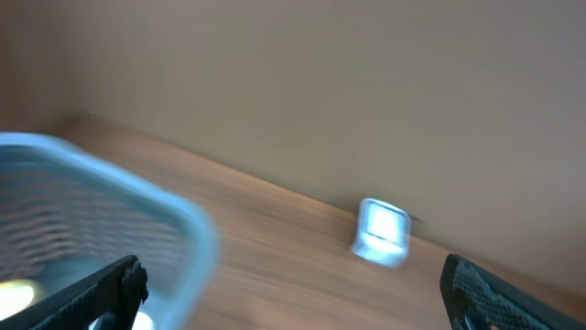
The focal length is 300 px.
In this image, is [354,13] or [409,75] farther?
[409,75]

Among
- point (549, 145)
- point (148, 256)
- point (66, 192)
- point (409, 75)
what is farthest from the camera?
point (549, 145)

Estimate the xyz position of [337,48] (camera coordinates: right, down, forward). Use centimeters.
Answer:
(7.5, -20.0, 50.6)

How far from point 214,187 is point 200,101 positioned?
0.673ft

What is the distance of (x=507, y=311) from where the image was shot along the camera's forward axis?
0.07m

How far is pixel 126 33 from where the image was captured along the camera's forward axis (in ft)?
1.90

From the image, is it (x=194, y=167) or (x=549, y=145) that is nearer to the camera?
(x=549, y=145)

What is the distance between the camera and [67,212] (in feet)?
1.38

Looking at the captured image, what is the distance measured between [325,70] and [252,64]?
14.1cm

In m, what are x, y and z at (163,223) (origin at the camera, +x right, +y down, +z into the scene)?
(-0.164, 0.072, 0.373)

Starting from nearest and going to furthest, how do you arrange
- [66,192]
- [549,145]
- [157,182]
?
[66,192]
[549,145]
[157,182]

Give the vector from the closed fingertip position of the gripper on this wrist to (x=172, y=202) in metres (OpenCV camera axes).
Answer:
(-0.141, 0.009, 0.254)

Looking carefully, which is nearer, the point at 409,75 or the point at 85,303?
the point at 85,303

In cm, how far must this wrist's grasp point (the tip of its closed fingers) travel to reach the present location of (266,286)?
54.6

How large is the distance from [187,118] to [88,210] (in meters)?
0.34

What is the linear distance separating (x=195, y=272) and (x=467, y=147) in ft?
1.79

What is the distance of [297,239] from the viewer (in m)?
0.69

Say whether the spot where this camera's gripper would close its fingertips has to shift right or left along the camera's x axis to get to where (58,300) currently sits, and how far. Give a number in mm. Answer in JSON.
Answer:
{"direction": "left", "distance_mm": 52}

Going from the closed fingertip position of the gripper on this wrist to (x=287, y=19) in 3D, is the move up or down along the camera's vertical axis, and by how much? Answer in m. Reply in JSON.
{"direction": "up", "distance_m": 0.276}

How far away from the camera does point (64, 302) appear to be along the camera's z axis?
0.214 ft

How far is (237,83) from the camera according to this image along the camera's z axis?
603 mm

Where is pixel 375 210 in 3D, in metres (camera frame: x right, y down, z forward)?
(0.196, 0.106, 0.706)

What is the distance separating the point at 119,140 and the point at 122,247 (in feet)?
1.22

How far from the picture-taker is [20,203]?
37.4 cm

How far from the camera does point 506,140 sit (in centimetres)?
55.6

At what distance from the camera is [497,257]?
789 mm

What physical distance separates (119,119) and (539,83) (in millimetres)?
883
